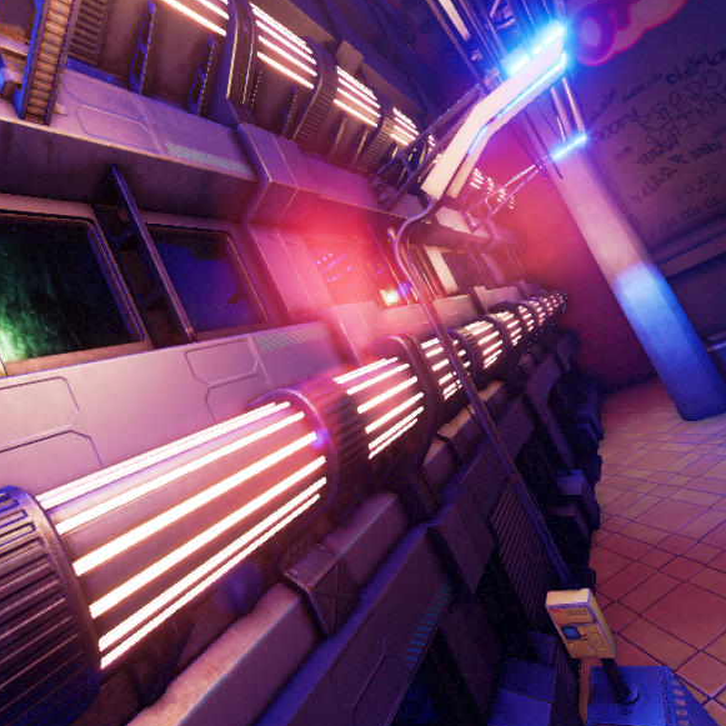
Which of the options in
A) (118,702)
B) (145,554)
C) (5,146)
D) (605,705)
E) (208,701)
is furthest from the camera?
(605,705)

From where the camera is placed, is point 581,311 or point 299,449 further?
point 581,311

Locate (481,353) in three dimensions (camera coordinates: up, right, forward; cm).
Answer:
(14, 164, 549)

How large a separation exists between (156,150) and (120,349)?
1.73 m

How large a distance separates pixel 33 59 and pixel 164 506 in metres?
2.74

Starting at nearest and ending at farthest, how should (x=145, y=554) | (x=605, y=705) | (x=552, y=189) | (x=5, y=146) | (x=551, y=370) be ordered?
1. (x=145, y=554)
2. (x=5, y=146)
3. (x=605, y=705)
4. (x=551, y=370)
5. (x=552, y=189)

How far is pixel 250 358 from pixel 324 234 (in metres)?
3.33

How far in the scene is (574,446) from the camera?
11707 mm

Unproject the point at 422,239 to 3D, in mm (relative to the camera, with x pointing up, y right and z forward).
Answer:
(2707, 1309, 8641)

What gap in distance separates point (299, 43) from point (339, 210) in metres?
2.21

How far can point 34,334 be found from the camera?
280 cm

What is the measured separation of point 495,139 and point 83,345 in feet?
60.6

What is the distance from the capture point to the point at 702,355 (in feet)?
33.3

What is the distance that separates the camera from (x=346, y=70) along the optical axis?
30.8 feet

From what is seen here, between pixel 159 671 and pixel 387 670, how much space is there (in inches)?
67.1

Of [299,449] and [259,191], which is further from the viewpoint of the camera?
[259,191]

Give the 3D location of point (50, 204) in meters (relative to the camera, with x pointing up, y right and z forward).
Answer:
(1.22, -2.39, 3.06)

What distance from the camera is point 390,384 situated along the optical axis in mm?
3603

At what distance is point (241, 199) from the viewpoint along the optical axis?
4.35m

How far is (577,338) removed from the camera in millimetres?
16754

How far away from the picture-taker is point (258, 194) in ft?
14.3

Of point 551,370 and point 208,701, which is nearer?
point 208,701

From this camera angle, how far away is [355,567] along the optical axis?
11.6ft
